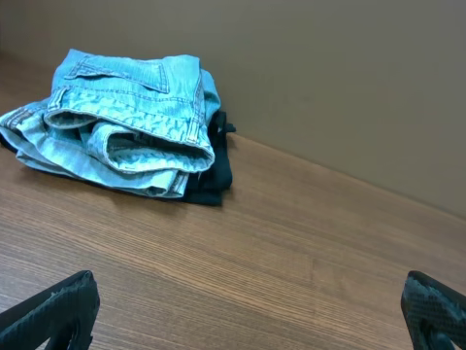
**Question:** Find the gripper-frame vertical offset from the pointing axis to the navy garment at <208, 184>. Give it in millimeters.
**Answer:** 118 mm down

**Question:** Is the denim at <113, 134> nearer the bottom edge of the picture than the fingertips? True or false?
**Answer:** false

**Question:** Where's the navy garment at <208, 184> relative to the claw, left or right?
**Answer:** left

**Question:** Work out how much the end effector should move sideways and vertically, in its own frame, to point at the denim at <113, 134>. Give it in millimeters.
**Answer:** 159 mm to the left; 43 mm down

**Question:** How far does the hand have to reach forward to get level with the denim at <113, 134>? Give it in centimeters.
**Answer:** 27 cm

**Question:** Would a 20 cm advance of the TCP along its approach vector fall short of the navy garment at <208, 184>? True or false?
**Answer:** true

